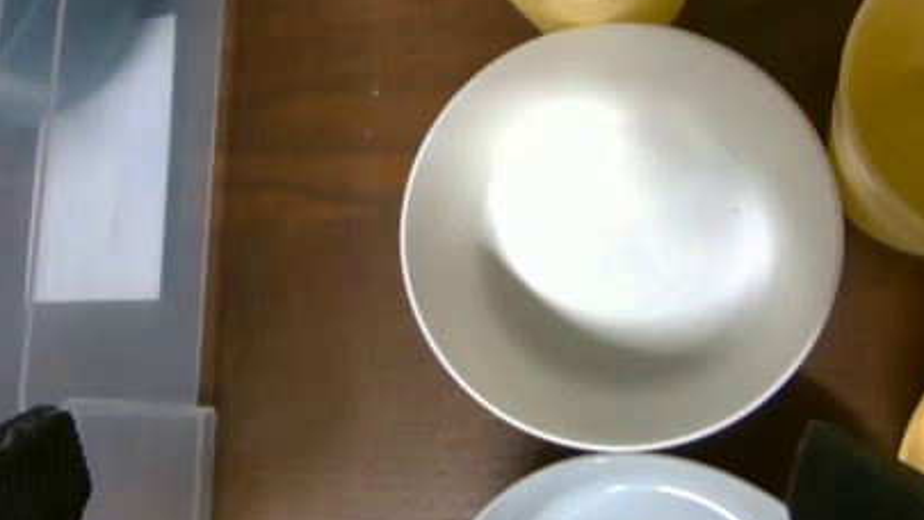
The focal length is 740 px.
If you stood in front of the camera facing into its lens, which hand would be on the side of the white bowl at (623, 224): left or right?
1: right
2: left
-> 2
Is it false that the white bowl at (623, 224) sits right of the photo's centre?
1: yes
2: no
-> 2
